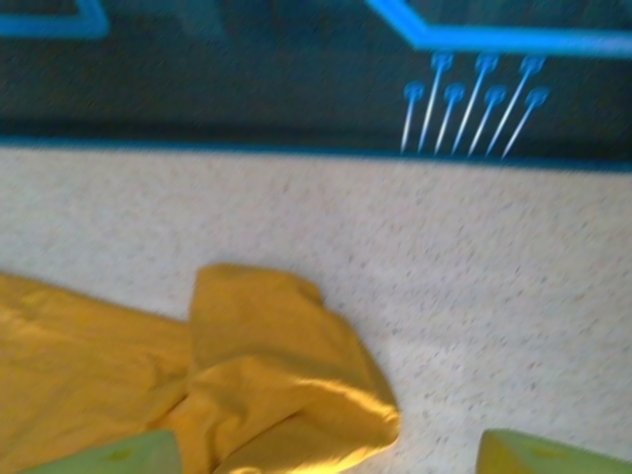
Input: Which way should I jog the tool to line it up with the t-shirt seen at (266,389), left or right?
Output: Left
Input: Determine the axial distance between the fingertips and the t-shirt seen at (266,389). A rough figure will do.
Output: 10 inches
